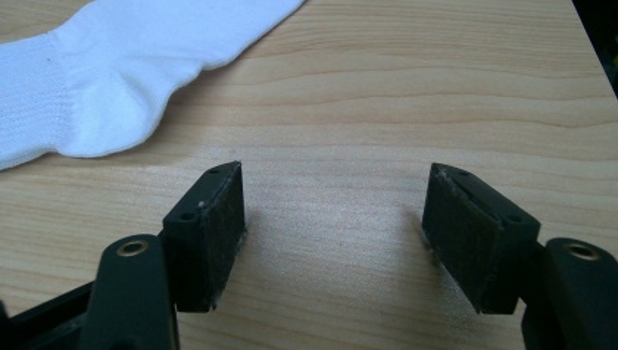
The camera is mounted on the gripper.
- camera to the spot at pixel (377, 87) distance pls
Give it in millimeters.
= 135
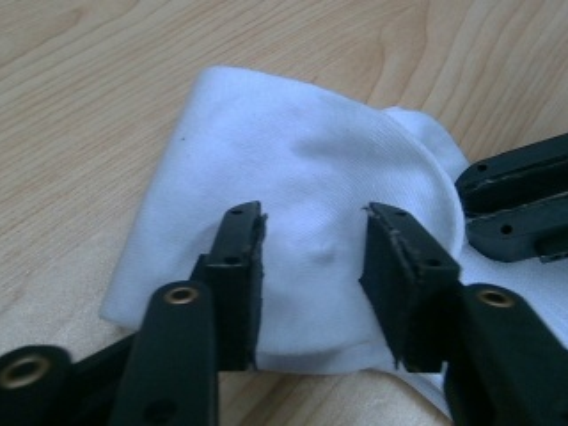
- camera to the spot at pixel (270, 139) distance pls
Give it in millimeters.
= 108
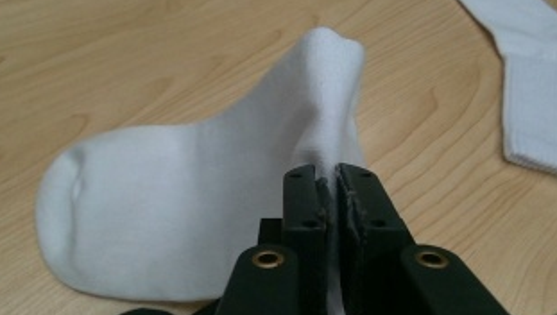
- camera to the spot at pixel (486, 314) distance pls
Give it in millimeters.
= 56
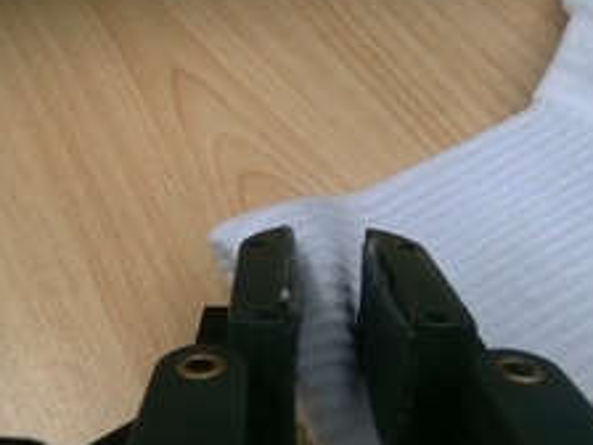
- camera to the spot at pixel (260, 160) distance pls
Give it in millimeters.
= 153
